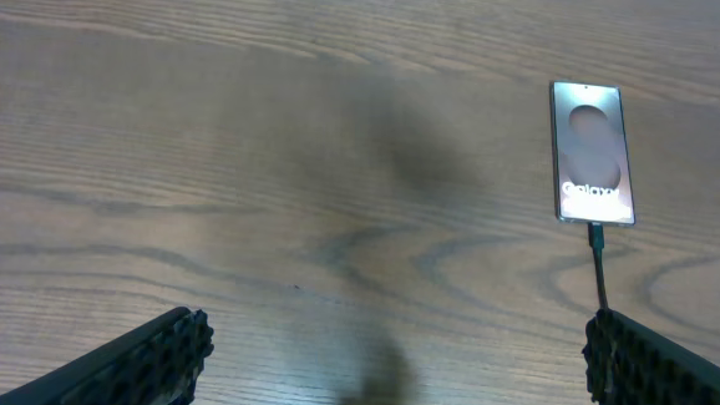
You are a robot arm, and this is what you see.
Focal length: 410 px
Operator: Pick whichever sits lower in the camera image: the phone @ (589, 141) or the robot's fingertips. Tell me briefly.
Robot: In the camera image, the robot's fingertips appear lower than the phone @ (589, 141).
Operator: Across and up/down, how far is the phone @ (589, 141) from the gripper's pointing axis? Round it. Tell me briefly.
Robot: It's 8 in right and 3 in down.
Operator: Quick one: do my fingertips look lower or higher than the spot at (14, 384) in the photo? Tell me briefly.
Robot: The fingertips are higher in the photo.
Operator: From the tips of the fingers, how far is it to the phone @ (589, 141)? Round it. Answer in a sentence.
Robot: Measured at the fingertips, my distance to the phone @ (589, 141) is 16 in.
